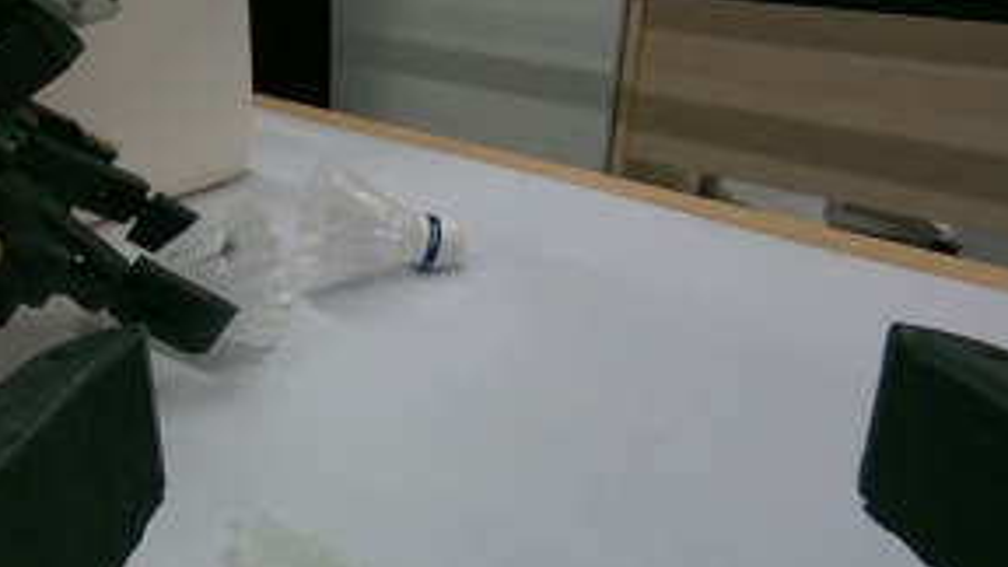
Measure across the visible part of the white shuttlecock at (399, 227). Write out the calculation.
True size ≈ 7.8 cm
Edge pixels: (299, 227), (460, 227)
Size in the image = 460 - 299 = 161 px
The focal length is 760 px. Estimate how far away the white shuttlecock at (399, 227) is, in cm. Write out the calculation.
Distance = focal length · true size / size in the image = 760 · 7.8 / 161 = 36.8 cm
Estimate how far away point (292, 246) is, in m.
0.397
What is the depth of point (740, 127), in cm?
144.1
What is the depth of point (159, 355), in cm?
30.1
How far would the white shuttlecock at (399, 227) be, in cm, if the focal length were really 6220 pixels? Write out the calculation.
Distance = focal length · true size / size in the image = 6220 · 7.8 / 161 = 301.3 cm
